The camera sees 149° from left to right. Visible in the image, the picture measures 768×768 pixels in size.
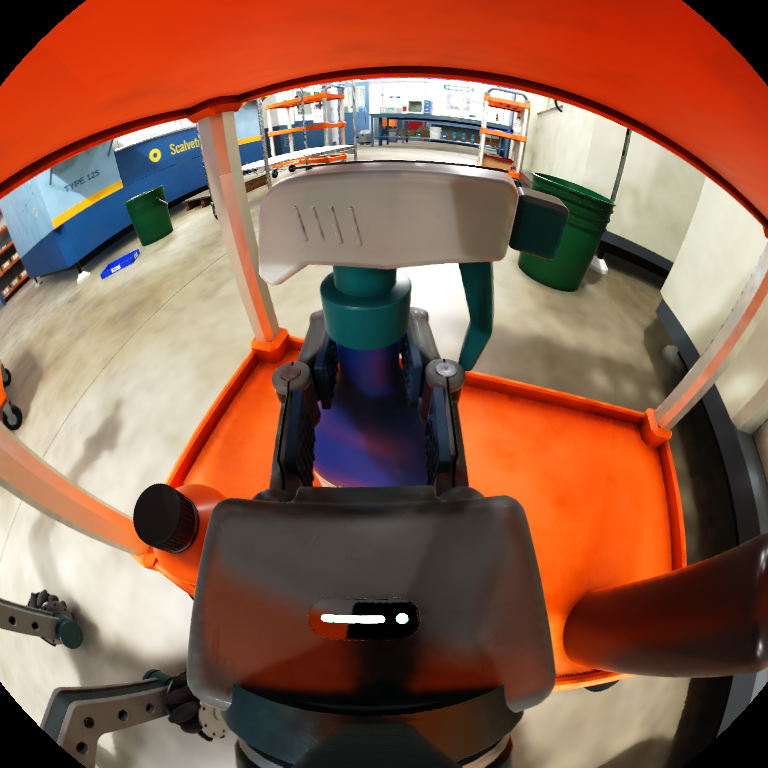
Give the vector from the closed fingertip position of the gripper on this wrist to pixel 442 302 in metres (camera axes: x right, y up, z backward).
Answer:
(0.168, 0.207, -0.641)

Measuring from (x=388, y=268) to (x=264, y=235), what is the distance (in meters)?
0.044

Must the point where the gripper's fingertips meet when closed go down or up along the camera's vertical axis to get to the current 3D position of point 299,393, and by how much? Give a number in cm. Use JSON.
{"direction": "down", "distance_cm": 2.1}

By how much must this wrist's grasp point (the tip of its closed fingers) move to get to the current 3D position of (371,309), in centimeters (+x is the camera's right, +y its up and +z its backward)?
(0.3, 0.6, 4.5)

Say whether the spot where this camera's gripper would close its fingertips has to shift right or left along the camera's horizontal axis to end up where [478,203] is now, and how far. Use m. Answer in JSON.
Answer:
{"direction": "right", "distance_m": 0.029}

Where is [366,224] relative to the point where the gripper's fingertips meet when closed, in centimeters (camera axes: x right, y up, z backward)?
(0.2, 2.5, 6.4)

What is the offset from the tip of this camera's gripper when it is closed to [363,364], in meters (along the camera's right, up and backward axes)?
(-0.001, -0.010, 0.021)

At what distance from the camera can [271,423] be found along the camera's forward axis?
1.137 feet

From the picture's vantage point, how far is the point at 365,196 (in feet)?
0.213

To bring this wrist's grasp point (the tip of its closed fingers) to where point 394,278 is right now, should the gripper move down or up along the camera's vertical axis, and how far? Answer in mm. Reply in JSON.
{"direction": "up", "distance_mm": 18}

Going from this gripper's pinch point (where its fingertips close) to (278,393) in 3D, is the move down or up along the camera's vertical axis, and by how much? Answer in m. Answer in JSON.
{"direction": "down", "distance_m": 0.021}

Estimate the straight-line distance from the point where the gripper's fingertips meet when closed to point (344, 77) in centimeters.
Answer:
24.1

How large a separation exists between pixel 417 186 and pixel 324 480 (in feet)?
0.643

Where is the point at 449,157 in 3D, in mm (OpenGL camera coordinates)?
(1104, 3819, -3824)

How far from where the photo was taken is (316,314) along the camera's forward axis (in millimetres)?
131

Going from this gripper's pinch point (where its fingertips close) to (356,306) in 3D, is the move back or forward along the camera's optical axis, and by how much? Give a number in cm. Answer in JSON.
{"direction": "back", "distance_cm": 4.5}

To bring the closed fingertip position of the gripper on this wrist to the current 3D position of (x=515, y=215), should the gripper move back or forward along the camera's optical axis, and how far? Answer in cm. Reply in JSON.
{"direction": "back", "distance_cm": 7.5}

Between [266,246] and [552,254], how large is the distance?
0.088m

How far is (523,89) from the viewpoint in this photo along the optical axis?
124mm

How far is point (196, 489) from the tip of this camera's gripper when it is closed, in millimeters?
147
